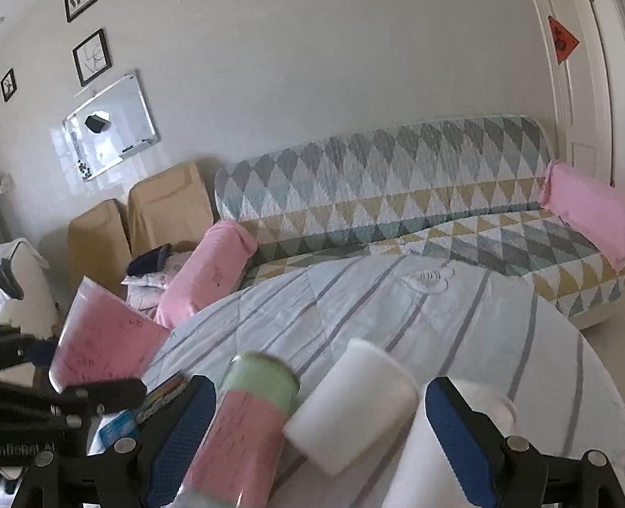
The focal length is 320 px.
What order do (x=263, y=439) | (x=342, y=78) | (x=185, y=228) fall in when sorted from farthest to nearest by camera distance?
(x=185, y=228) → (x=342, y=78) → (x=263, y=439)

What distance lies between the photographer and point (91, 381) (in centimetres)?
12.8

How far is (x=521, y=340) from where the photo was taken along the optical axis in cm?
24.6

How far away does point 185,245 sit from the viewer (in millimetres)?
1490

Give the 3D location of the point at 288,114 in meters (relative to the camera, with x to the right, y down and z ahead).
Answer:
(-0.112, -0.642, 1.348)

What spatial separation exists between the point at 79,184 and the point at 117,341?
193.2cm

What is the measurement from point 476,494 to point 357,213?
1.261m

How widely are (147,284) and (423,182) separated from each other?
49.19 inches

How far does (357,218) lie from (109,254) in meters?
1.374

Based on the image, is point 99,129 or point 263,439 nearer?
point 263,439

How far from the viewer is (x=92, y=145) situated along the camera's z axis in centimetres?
137.8

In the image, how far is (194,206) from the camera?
1.424 metres

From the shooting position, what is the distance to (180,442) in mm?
76

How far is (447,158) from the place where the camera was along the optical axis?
1207mm

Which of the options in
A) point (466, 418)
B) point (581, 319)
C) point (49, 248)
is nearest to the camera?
point (466, 418)

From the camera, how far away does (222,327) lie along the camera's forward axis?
398 millimetres

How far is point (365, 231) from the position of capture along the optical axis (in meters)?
1.299

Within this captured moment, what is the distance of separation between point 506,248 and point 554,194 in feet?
1.555

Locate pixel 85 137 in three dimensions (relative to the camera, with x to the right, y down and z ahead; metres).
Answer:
(-1.263, -0.706, 1.351)

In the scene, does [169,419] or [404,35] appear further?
[404,35]

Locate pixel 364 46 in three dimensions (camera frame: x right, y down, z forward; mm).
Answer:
(225, -954, 1195)

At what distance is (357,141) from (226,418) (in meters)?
1.278

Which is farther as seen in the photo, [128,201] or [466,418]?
[128,201]
